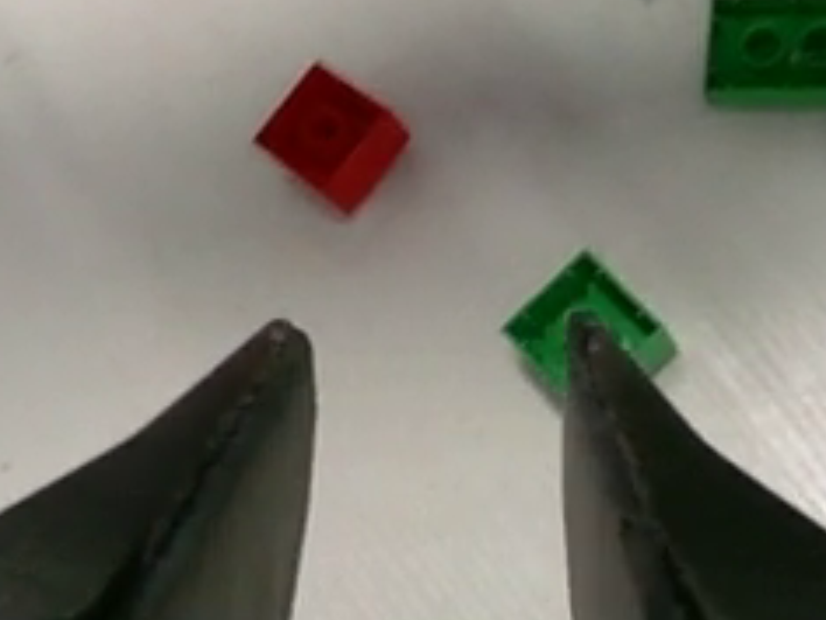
To be horizontally centred in the wrist-camera photo, does the small green brick @ (586, 285) need to move right or left?
=> left
Someone wants to drag the long green brick @ (824, 47) to the red cube @ (330, 134). Do they drag it right or left in the picture?
=> left
Do you think the red cube @ (330, 134) is narrow enough for the gripper fingers if they open to 70 mm?
=> yep
Is the long green brick @ (824, 47) located up or down from the small green brick @ (586, 285), as seen in the picture?
=> up
The small green brick @ (586, 285) remains still. In the picture, must the red cube @ (330, 134) travel down or up to get to it?
=> down
